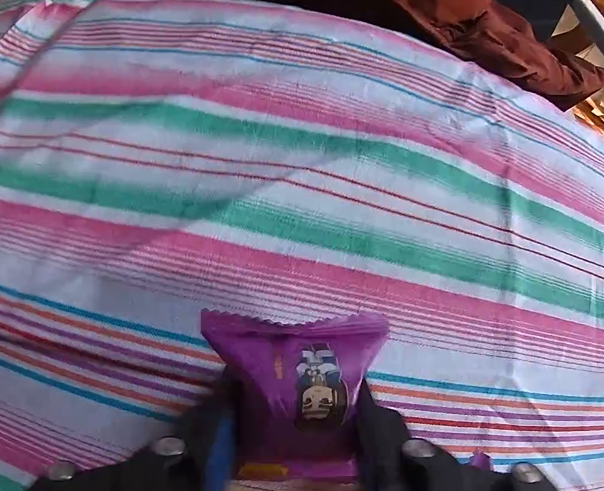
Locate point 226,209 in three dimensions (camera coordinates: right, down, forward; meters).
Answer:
(-0.030, -0.014, 0.143)

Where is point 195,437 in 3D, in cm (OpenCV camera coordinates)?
(-2.6, 4.6, 7.7)

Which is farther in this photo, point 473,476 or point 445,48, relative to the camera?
point 445,48

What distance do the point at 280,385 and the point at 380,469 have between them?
3.4 centimetres

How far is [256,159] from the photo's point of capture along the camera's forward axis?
154 millimetres

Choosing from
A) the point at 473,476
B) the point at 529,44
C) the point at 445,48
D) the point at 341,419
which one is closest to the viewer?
the point at 473,476

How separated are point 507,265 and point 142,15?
258 mm

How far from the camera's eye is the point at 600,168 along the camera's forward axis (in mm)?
194

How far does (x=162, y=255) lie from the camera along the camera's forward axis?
0.435 feet

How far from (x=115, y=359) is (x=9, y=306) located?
0.055 metres

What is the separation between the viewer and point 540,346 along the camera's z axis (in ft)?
0.461

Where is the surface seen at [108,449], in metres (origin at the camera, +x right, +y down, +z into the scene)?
(-0.068, 0.071, 0.102)

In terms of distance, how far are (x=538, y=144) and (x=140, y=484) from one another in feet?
0.813

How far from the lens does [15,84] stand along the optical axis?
16.0 cm

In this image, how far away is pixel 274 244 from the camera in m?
0.141

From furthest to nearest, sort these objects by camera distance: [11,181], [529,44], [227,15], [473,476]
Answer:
[529,44]
[227,15]
[11,181]
[473,476]

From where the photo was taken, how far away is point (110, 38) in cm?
18.0

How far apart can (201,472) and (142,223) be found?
0.100 metres

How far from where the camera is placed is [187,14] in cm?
19.5

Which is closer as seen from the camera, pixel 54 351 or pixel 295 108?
pixel 54 351

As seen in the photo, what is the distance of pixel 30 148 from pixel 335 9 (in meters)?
0.237

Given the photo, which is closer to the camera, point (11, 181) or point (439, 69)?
point (11, 181)

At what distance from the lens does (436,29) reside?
0.886ft
